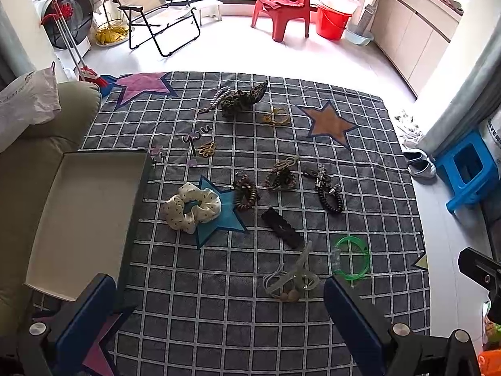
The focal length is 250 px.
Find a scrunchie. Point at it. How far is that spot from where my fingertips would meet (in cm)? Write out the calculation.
Where the fingertips would meet: pixel (218, 269), depth ≈ 13.1 cm
Scrunchie: pixel (208, 207), depth ≈ 41.1 cm
Ahead = object depth - fingertip depth = 41.1 - 13.1 = 28.0 cm
Right of the fingertips ≈ -1.7 cm
Down from the fingertips ≈ -2.9 cm
Total distance = √(ahead² + right² + down²) = √(28.0² + (-1.7)² + (-2.9)²) = 28.2 cm
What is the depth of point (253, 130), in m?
0.509
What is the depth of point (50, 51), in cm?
94.2
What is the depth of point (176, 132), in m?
0.513
